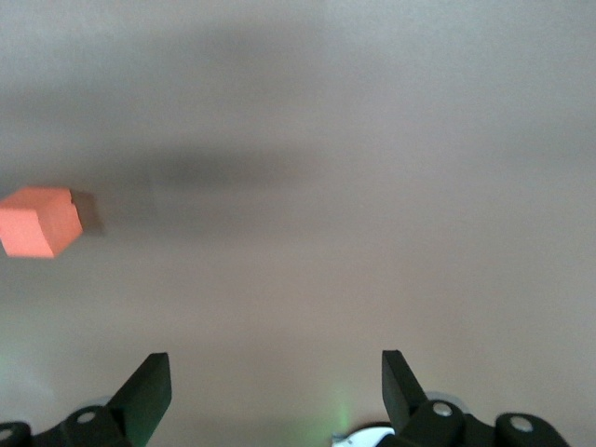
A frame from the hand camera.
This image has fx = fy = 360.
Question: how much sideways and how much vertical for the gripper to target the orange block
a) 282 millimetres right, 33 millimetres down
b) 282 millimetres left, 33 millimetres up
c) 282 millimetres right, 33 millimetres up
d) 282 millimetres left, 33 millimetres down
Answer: b

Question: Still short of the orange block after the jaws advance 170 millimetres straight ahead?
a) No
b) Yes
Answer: b

